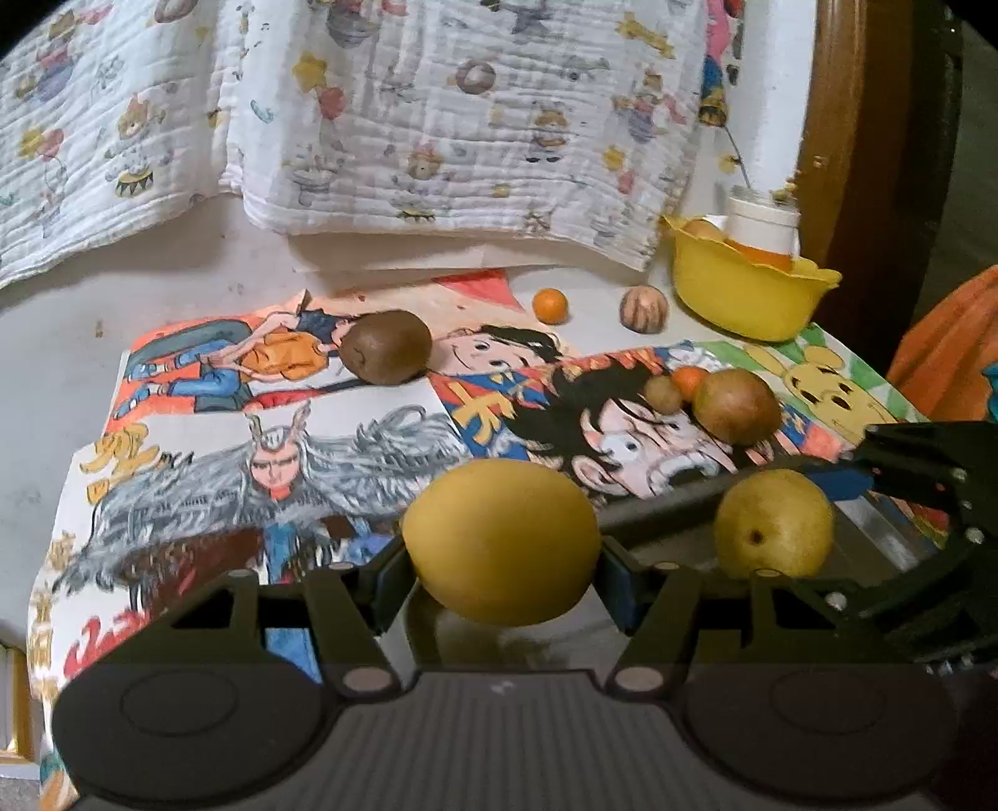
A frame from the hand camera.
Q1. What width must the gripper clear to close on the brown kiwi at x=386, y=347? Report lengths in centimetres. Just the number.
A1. 6.3

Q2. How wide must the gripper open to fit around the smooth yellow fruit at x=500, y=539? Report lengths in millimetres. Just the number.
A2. 54

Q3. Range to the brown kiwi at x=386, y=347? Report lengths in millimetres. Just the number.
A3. 290

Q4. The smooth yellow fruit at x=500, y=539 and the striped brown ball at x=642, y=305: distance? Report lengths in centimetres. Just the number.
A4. 35.6

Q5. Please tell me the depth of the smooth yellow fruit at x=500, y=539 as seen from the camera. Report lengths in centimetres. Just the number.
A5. 12.1

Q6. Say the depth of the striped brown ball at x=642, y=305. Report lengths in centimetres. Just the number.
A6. 41.6

